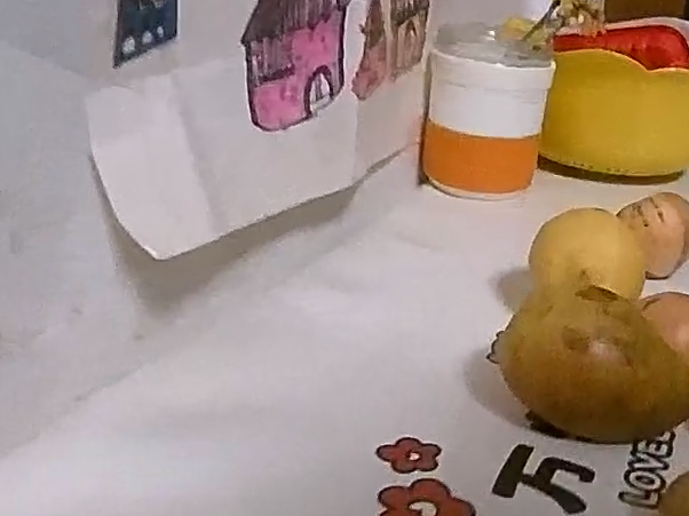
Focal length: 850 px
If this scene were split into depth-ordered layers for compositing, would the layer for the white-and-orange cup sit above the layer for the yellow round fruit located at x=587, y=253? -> no
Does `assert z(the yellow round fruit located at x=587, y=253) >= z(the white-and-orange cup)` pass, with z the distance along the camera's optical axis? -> no
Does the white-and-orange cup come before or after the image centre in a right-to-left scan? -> before
